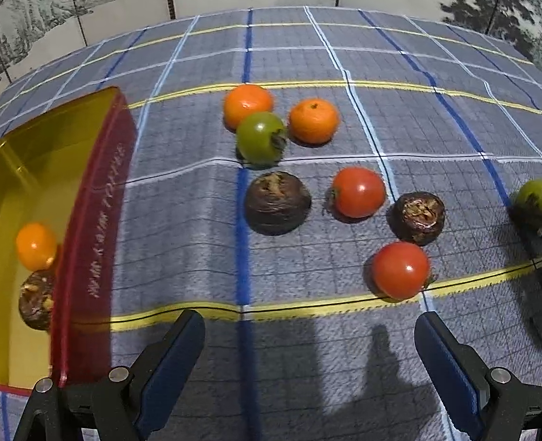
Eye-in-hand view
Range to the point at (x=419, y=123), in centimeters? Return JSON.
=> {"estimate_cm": 23.5}
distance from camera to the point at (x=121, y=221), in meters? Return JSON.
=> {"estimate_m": 0.192}
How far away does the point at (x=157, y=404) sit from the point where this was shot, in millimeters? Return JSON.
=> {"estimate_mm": 68}
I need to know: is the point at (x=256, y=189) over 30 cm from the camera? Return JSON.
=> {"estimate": false}
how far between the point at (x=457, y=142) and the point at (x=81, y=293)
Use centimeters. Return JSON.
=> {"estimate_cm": 30.6}
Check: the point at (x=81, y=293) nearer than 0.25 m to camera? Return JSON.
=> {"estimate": true}
